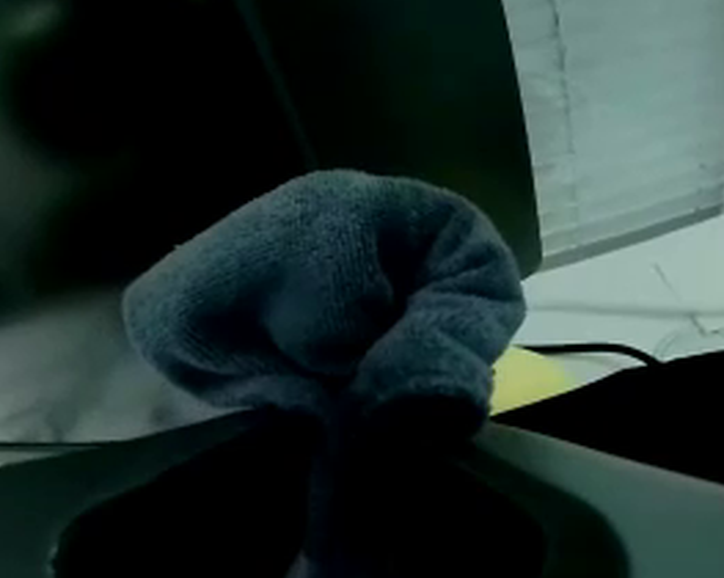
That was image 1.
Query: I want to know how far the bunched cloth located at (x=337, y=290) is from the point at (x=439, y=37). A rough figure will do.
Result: approx 17 centimetres
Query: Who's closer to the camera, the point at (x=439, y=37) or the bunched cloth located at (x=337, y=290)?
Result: The bunched cloth located at (x=337, y=290) is the nearer one.
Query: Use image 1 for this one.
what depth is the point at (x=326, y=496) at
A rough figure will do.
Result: Looks like 11 centimetres.
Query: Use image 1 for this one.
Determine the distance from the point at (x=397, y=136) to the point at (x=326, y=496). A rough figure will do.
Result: The distance is about 19 centimetres.
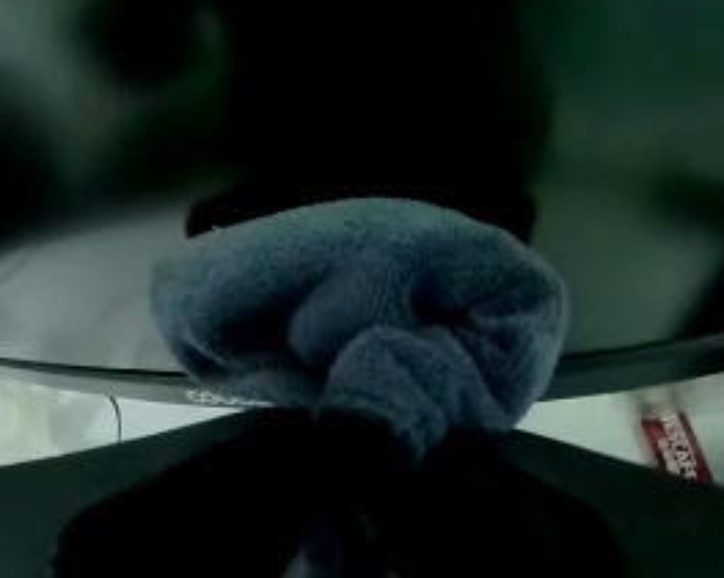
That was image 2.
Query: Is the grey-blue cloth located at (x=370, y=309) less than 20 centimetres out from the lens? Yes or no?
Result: Yes
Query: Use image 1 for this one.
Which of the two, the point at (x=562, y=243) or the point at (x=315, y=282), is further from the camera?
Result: It's the point at (x=562, y=243).
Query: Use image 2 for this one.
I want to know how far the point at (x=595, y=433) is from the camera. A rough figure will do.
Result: About 20 centimetres from the camera.
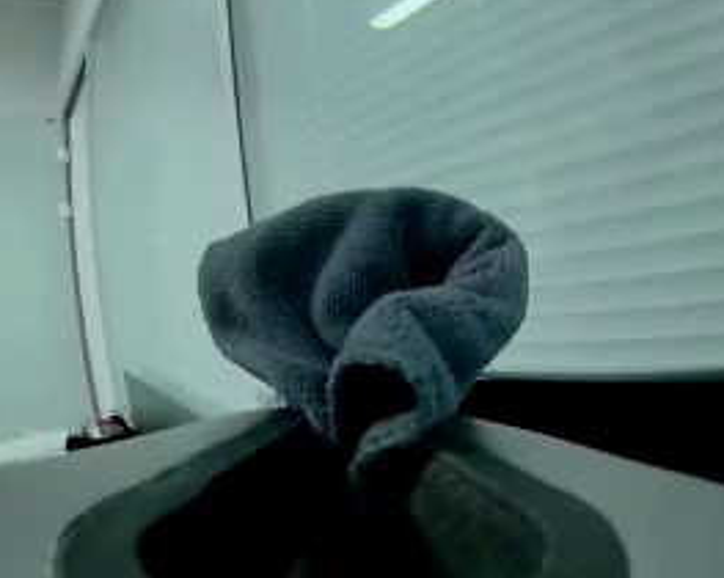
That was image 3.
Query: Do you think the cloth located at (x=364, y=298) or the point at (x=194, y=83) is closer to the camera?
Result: Pretty sure it's the cloth located at (x=364, y=298).
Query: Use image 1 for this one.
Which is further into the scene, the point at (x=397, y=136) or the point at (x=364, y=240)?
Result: The point at (x=397, y=136) is deeper.
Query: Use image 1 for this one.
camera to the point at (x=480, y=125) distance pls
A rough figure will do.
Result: About 22 centimetres from the camera.
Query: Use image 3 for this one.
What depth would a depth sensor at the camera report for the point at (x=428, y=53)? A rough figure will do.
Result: The point at (x=428, y=53) sits about 35 centimetres away.
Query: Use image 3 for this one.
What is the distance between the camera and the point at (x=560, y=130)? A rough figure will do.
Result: Roughly 29 centimetres from the viewpoint.
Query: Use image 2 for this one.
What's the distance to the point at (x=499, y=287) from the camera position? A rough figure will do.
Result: 10 centimetres or so.
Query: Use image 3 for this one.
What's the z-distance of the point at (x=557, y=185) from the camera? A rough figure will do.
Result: That's 30 centimetres.
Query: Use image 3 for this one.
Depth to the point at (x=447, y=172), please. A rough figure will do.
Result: Roughly 36 centimetres.
